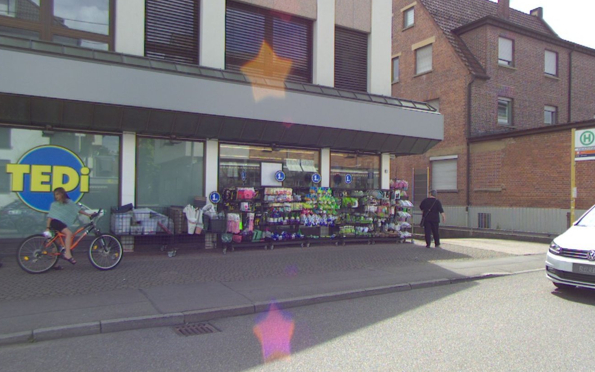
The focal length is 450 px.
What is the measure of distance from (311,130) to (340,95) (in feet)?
3.96

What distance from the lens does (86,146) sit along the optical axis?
366 inches

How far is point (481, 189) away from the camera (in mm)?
21042

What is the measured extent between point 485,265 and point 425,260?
1220 millimetres

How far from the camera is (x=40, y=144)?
8871 mm

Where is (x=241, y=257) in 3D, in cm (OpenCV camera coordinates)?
(-117, 146, 935)

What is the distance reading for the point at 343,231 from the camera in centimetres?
1186

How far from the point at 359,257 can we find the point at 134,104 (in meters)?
5.67

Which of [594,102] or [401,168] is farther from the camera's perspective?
[594,102]

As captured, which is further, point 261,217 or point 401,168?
point 401,168

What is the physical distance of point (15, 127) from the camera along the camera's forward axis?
866 cm

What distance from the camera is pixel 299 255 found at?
9.90 meters

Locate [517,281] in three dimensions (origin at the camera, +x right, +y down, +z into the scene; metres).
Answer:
(3.93, 1.66, 8.07)

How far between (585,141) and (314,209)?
8.73 meters

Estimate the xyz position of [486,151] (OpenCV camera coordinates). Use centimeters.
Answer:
(872, -154, 2090)

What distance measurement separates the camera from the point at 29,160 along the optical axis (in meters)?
8.76

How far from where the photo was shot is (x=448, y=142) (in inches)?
897

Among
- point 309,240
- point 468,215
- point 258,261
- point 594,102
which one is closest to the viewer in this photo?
point 258,261

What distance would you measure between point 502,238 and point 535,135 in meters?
6.28

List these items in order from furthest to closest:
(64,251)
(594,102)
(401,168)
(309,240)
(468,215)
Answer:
(594,102) > (401,168) > (468,215) > (309,240) > (64,251)

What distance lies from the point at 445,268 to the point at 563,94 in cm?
2180

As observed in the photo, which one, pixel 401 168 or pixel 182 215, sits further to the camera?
pixel 401 168

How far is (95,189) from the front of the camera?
30.9 feet
